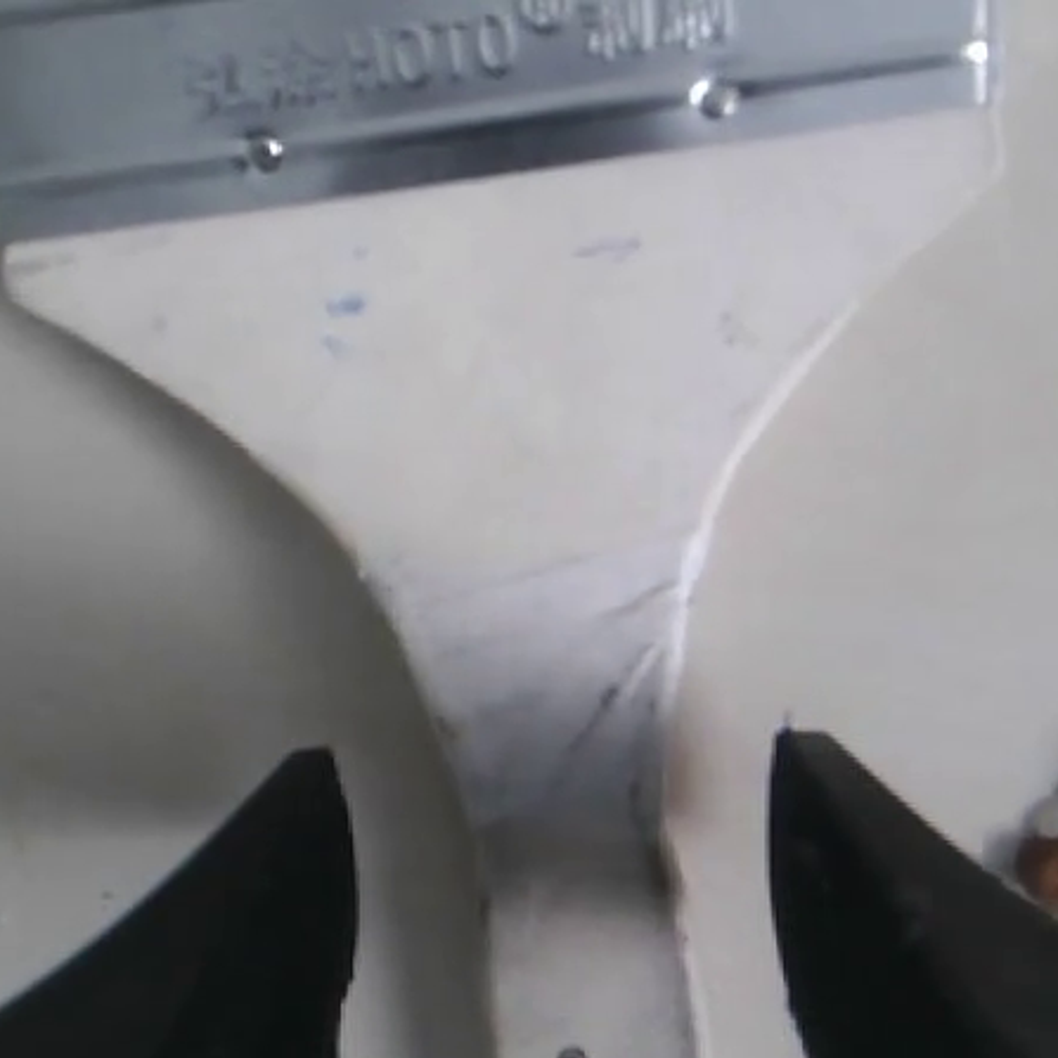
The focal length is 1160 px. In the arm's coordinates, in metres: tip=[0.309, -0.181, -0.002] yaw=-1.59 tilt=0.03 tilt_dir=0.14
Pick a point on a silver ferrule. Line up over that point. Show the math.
Silver ferrule: pixel (474, 98)
Going straight down, the gripper lands at: (558, 813)
Gap right in the image ≈ -0.008 m
Gap up in the image ≈ 0.070 m
Image right, in the arm's axes = (cos(yaw), sin(yaw)) = (cos(-1.59), sin(-1.59)) = (-0.019, -1.000)
Image up, in the arm's axes = (-sin(yaw), cos(yaw)) = (1.000, -0.019)
Move = gap right · image right + gap up · image up = -0.008 · (-0.019, -1.000) + 0.070 · (1.000, -0.019) = (0.070, 0.007) m
New position = tip + move = (0.309, -0.181) + (0.070, 0.007) = (0.379, -0.174) m
Length of the move = √(0.070² + 0.007²) = 0.070 m
Lined up already (within 0.02 m)? 0.070 ≥ 0.02, so no
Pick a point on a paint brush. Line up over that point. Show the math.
Paint brush: pixel (500, 427)
Going straight down, the gripper lands at: (558, 813)
Gap right in the image ≈ -0.006 m
Gap up in the image ≈ 0.040 m
Image right, in the arm's axes = (cos(yaw), sin(yaw)) = (cos(-1.59), sin(-1.59)) = (-0.019, -1.000)
Image up, in the arm's axes = (-sin(yaw), cos(yaw)) = (1.000, -0.019)
Move = gap right · image right + gap up · image up = -0.006 · (-0.019, -1.000) + 0.040 · (1.000, -0.019) = (0.040, 0.005) m
New position = tip + move = (0.309, -0.181) + (0.040, 0.005) = (0.349, -0.176) m
Length of the move = √(0.040² + 0.005²) = 0.040 m
Lined up already (within 0.02 m)? 0.040 ≥ 0.02, so no
